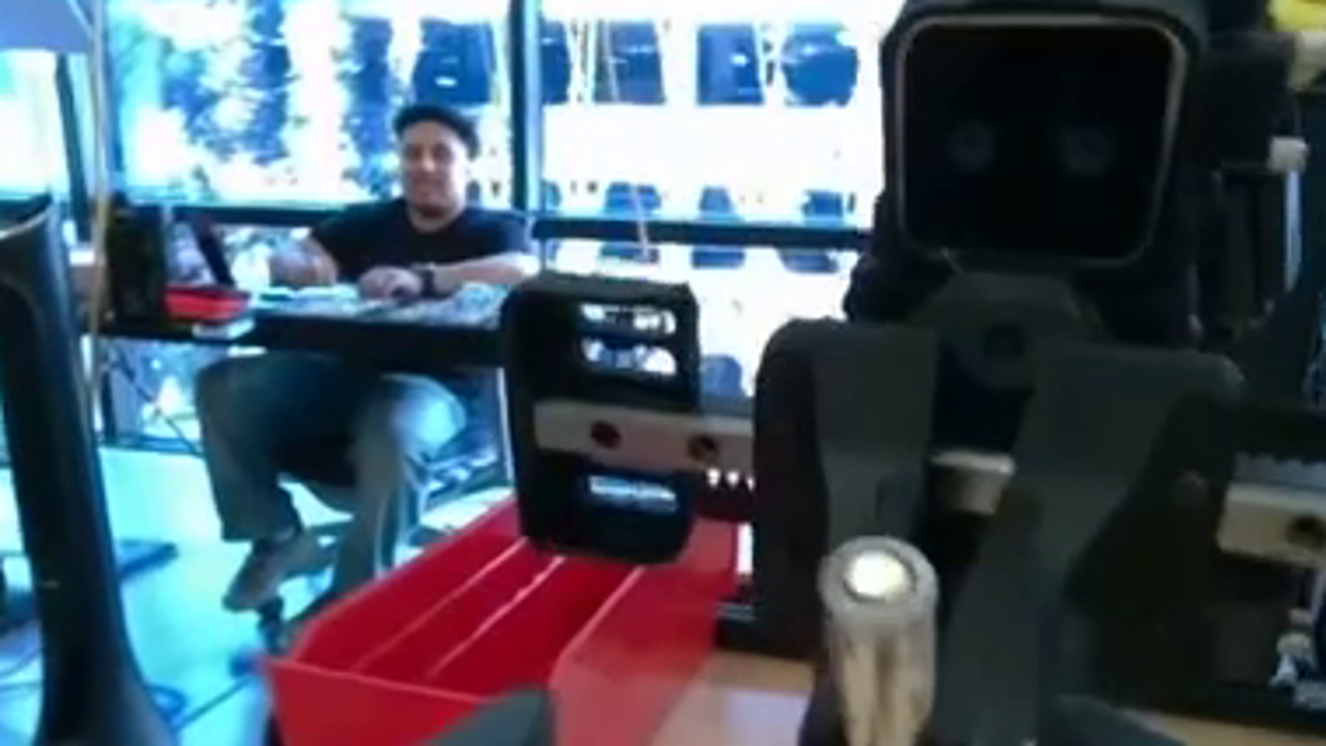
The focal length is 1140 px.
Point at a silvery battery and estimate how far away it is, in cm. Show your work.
Pixel: (876, 576)
Edge pixels: (834, 681), (932, 681)
Apparent size = 932 - 834 = 98 px
Actual size ≈ 1.1 cm
Distance = focal length * actual size / apparent size = 1140 * 1.1 / 98 = 12.8 cm
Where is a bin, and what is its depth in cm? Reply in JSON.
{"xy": [495, 621], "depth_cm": 53.3}
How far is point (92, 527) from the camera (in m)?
2.256
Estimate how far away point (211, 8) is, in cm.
346.7
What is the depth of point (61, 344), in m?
2.120
